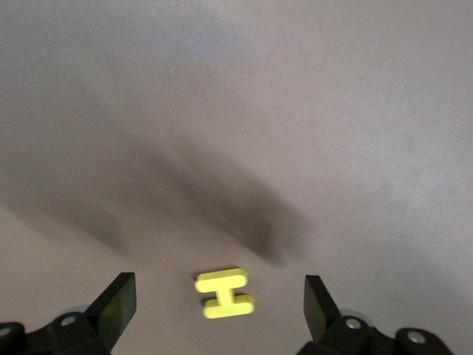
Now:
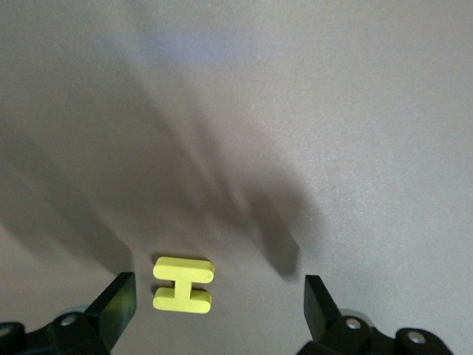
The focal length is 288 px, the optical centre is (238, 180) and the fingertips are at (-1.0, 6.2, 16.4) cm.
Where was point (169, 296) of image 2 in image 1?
[216, 305]
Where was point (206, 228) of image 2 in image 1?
[227, 238]
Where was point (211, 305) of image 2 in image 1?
[255, 304]
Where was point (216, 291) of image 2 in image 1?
[254, 292]
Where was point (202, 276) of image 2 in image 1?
[237, 282]
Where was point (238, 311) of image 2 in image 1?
[280, 306]
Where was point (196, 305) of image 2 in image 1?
[241, 307]
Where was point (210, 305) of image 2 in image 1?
[253, 305]
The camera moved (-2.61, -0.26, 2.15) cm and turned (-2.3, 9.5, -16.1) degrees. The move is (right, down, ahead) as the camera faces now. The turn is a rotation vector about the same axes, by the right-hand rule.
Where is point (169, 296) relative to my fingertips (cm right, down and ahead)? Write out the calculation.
Match in image 1: (216, 305)
Lens distortion: small
Without the rotation = (216, 305) rotated by (2.3, -9.5, 16.1) degrees = (135, 278)
Disparity in x = 135 - 169 = -34 px
Pixels from centre = 135 - 238 = -103 px
Depth = (focal length * move right - pixels from centre * move ahead) / disparity = (288 * (-2.61) - (-103) * 2.15) / (-34) = (-751.68 - (-221.45)) / (-34) = -530.23 / (-34) = 15.6 cm
Right of the camera = (x - centre x) * depth / focal length = (169 - 238) * 15.6 / 288 = -3.7 cm
Down from the camera = (y - centre y) * depth / focal length = (296 - 180) * 15.6 / 288 = 6.3 cm
From the fingertips = (right, down, depth) - fingertips = (-3.7, 6.3, 15.6) - (-1.0, 6.2, 16.4) = (-2.7, 0.1, -0.8) cm
Between the fingers? maybe
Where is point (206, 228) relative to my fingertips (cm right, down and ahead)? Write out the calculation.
Match in image 1: (227, 238)
Lens distortion: small
Without the rotation = (227, 238) rotated by (2.3, -9.5, 16.1) degrees = (165, 215)
Disparity in x = 165 - 206 = -41 px
Pixels from centre = 165 - 238 = -73 px
Depth = (focal length * move right - pixels from centre * move ahead) / disparity = (288 * (-2.61) - (-73) * 2.15) / (-41) = (-751.68 - (-156.95)) / (-41) = -594.73 / (-41) = 14.5 cm
Right of the camera = (x - centre x) * depth / focal length = (206 - 238) * 14.5 / 288 = -1.6 cm
Down from the camera = (y - centre y) * depth / focal length = (228 - 180) * 14.5 / 288 = 2.4 cm
From the fingertips = (right, down, depth) - fingertips = (-1.6, 2.4, 14.5) - (-1.0, 6.2, 16.4) = (-0.6, -3.8, -1.9) cm
Between the fingers? no
